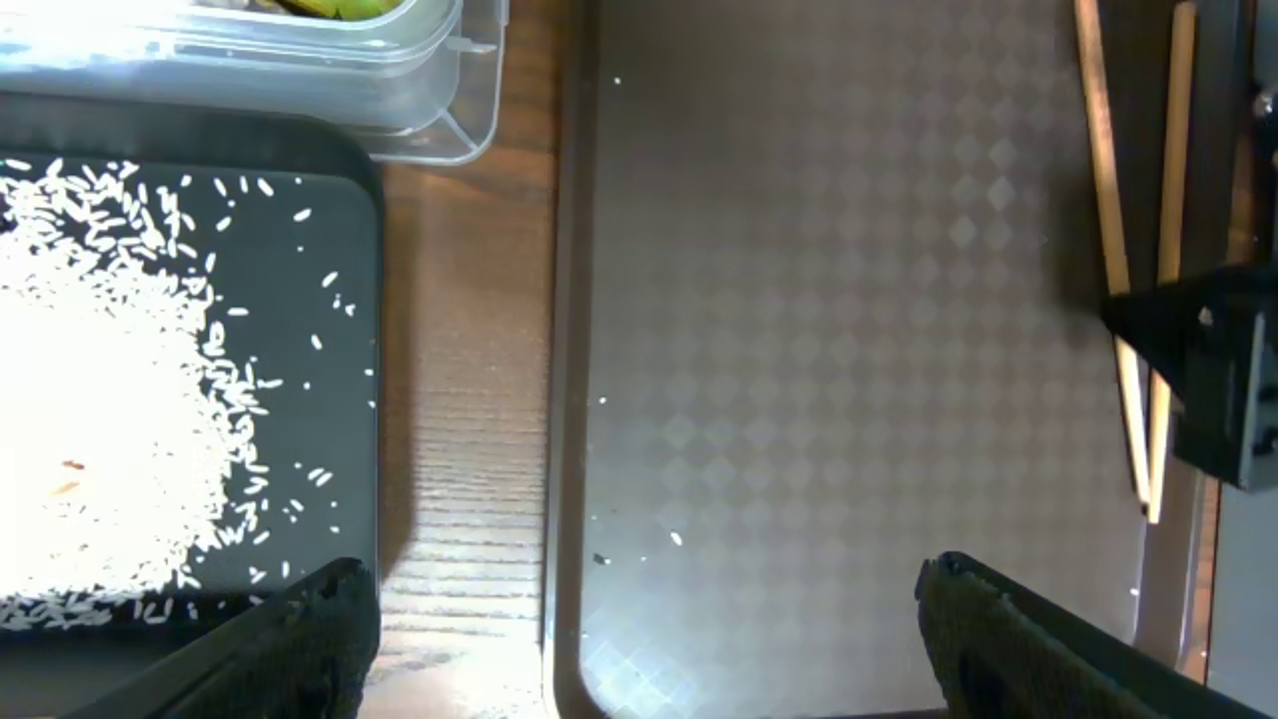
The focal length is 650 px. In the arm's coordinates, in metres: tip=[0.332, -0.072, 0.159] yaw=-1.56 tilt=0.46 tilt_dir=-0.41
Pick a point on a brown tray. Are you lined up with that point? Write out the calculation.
Brown tray: at (839, 300)
Where the gripper would land: (558, 430)
Offset right in the picture ≈ 0.119 m
Offset up in the picture ≈ 0.054 m
Picture right, in the arm's axes = (cos(yaw), sin(yaw)) = (cos(-1.56), sin(-1.56)) = (0.011, -1.000)
Picture up, in the arm's axes = (-sin(yaw), cos(yaw)) = (1.000, 0.011)
Move = offset right · picture right + offset up · picture up = 0.119 · (0.011, -1.000) + 0.054 · (1.000, 0.011) = (0.055, -0.118) m
Target = tip + move = (0.332, -0.072) + (0.055, -0.118) = (0.387, -0.190) m
Distance to move = √(0.055² + (-0.118)²) = 0.130 m
Lined up (within 0.02 m)? 0.130 ≥ 0.02, so no
